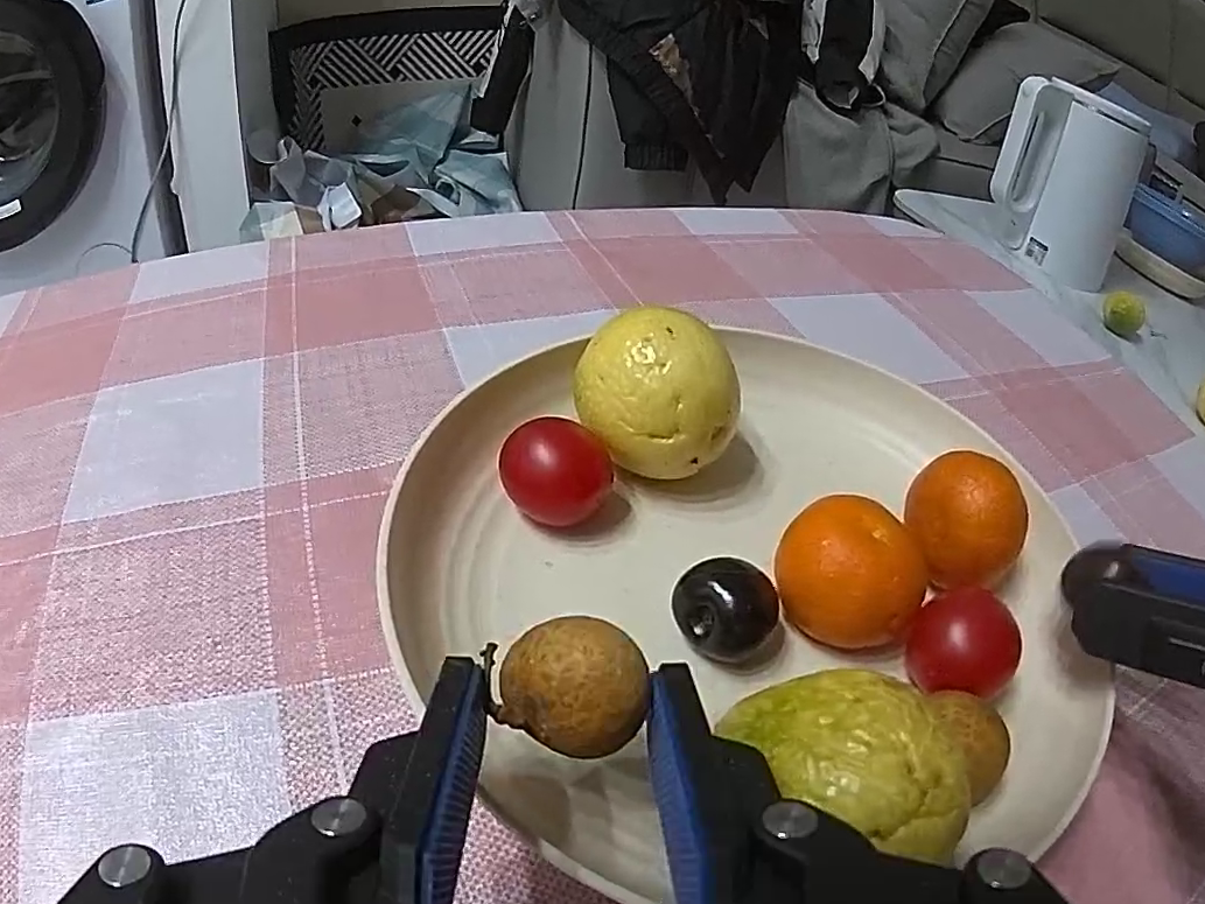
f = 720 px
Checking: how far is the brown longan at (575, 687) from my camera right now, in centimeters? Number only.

11.0

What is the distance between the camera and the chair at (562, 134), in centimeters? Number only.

100.5

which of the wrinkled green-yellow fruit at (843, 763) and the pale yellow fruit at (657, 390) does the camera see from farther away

pale yellow fruit

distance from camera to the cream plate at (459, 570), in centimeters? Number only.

18.2

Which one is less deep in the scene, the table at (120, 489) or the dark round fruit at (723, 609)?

dark round fruit

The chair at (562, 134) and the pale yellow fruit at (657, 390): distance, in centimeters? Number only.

97.2

